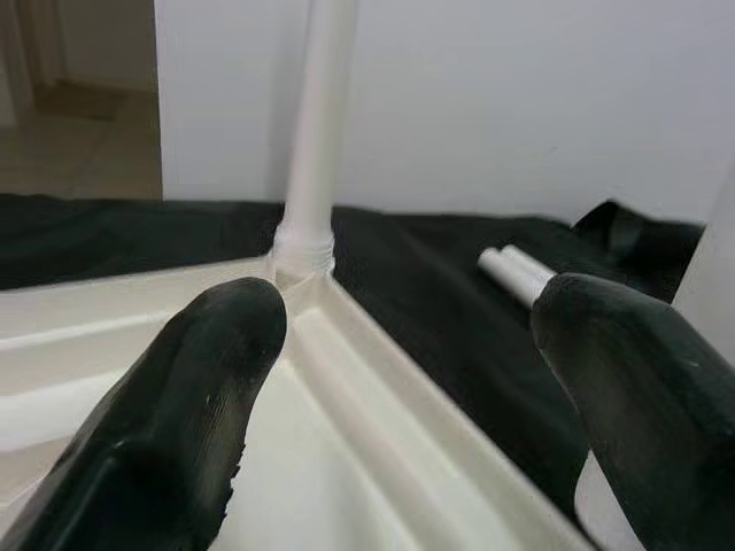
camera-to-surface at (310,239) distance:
37.0 centimetres
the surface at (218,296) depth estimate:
8.2 centimetres
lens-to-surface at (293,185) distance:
35.7 centimetres
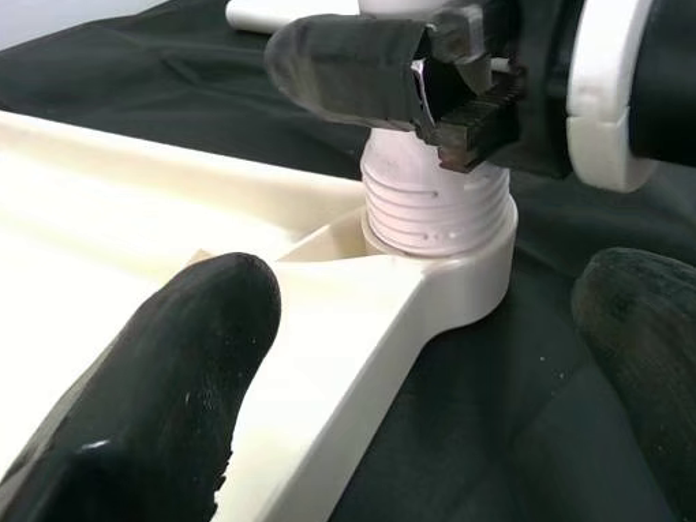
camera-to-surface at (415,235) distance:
18.8 centimetres
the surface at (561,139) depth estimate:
11.9 centimetres
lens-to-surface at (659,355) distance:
7.2 centimetres
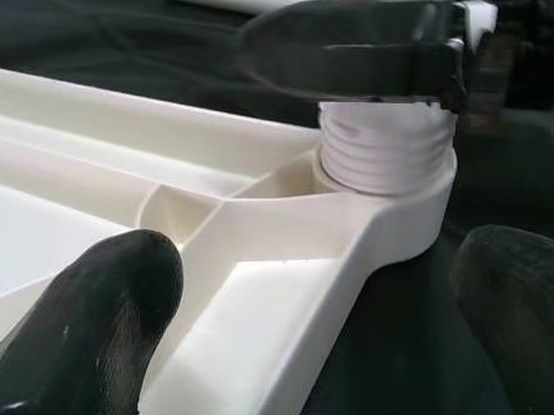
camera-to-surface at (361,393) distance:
15.9 centimetres
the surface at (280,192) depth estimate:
19.9 centimetres
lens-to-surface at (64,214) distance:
22.3 centimetres
